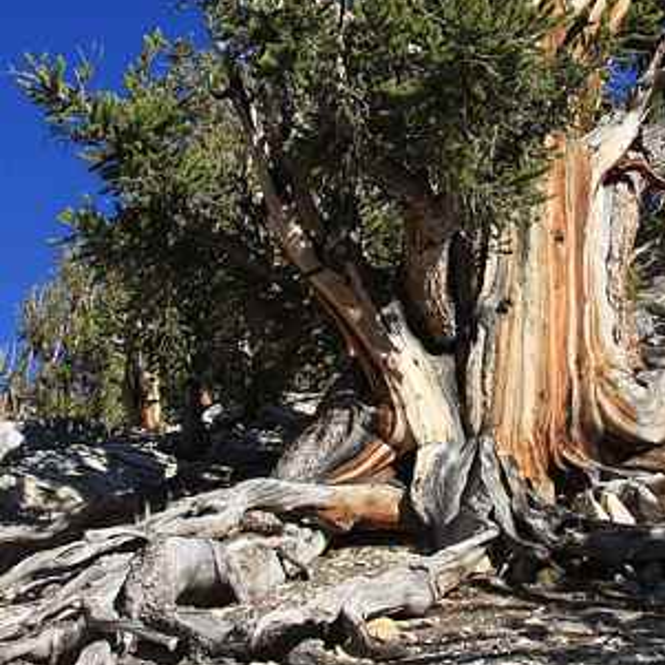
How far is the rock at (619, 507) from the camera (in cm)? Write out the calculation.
Edge pixels: (602, 492), (628, 524)
Real span ≈ 20.9 cm
Span in pixels = sqrt((628 - 602)^2 + (524 - 492)^2) = 41 px
Focal length ≈ 1380 px
Depth = focal length * real span / span in pixels = 1380 * 20.9 / 41 = 703.5 cm
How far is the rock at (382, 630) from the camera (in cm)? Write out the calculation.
Edge pixels: (368, 630), (400, 630)
Real span ≈ 13.3 cm
Span in pixels = 400 - 368 = 32 px
Depth = focal length * real span / span in pixels = 1380 * 13.3 / 32 = 573.6 cm
